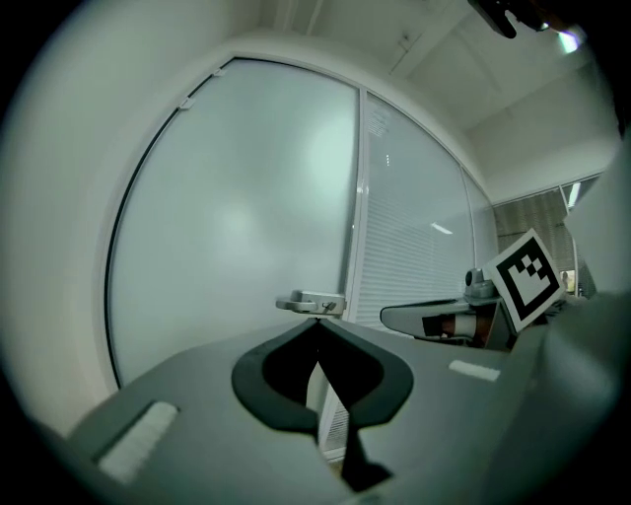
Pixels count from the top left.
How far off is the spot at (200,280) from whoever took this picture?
Close to 13.8 inches.

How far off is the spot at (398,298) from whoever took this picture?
Close to 21.8 inches.

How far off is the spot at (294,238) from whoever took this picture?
Close to 17.8 inches.

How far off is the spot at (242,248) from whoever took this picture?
Close to 15.8 inches.

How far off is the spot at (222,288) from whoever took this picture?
Close to 14.6 inches.

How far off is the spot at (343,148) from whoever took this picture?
Close to 21.6 inches.

